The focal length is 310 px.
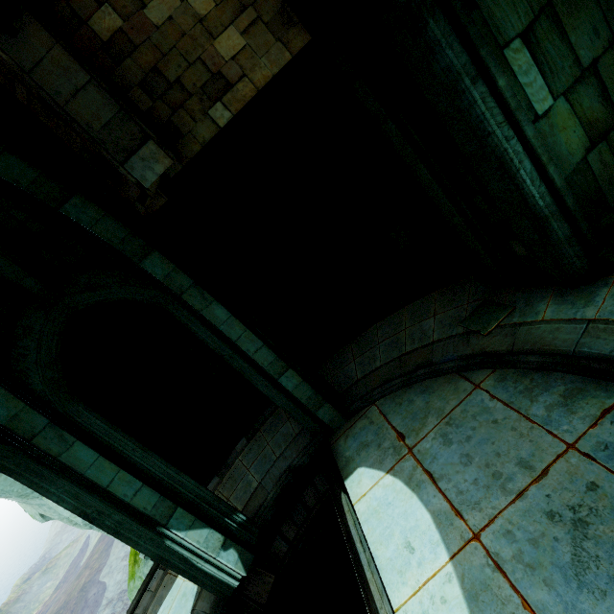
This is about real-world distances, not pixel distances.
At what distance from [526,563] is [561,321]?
11.5ft

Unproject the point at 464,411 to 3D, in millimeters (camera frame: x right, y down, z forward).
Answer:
(2645, 1744, 5145)

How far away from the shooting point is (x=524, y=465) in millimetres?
3961

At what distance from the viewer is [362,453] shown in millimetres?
6086

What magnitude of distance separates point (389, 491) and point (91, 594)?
53.9m

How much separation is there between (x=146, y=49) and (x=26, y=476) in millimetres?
7084

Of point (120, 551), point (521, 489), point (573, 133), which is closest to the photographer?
point (521, 489)

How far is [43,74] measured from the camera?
4.53 metres

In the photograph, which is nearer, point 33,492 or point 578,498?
point 578,498

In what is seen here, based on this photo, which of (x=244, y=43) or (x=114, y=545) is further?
(x=114, y=545)

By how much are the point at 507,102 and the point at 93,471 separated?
8387 mm

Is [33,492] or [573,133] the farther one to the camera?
[33,492]

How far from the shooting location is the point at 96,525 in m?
5.04

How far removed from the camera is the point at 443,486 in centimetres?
449

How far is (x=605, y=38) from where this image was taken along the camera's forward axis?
15.1 ft

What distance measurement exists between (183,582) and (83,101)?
9.73 m

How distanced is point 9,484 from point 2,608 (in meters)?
75.5

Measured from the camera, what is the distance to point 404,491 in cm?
487

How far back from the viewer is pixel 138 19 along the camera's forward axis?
16.4 feet

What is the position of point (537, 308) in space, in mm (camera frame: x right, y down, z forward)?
(4148, 26, 5520)

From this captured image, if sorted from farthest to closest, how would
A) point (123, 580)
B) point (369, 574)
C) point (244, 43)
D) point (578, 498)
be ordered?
point (123, 580), point (244, 43), point (369, 574), point (578, 498)

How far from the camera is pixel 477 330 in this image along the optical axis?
240 inches

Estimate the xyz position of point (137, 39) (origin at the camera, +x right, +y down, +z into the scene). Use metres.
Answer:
(-2.79, -4.40, 5.06)
